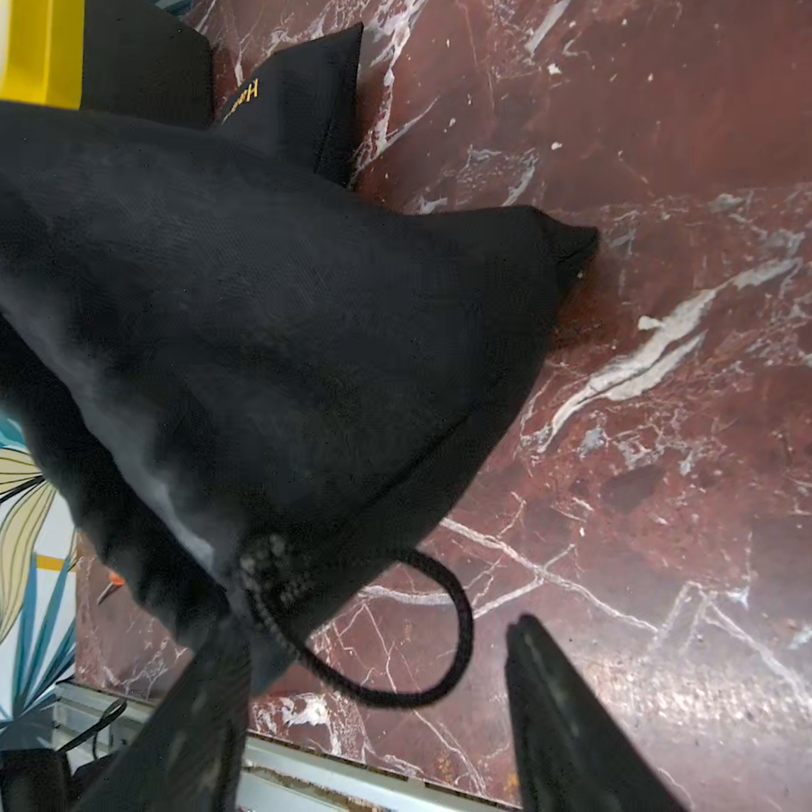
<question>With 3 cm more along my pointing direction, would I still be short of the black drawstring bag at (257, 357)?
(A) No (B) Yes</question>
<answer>B</answer>
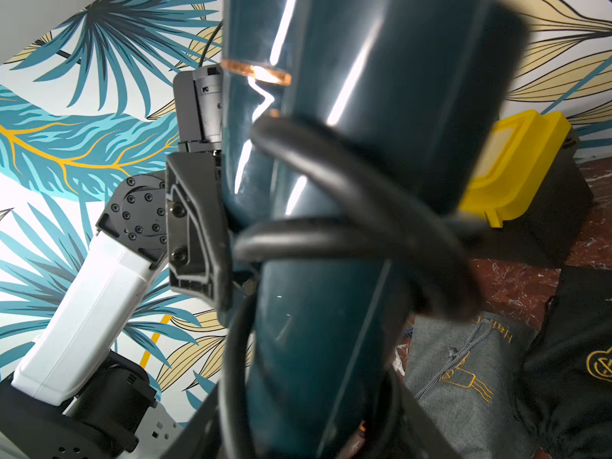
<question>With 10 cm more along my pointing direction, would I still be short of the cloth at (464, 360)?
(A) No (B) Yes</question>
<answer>B</answer>
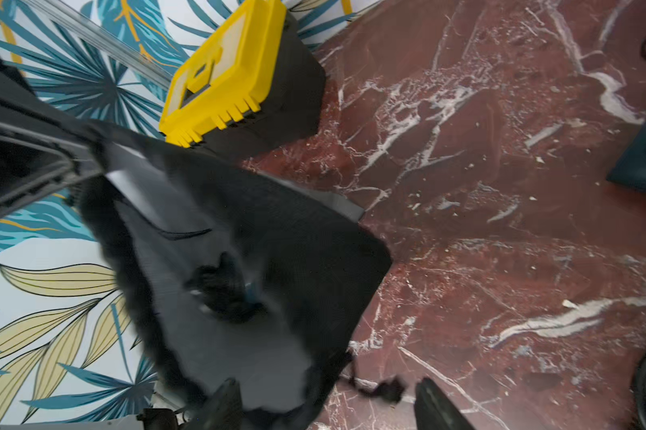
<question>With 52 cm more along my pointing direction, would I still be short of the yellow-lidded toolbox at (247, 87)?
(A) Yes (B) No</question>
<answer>B</answer>
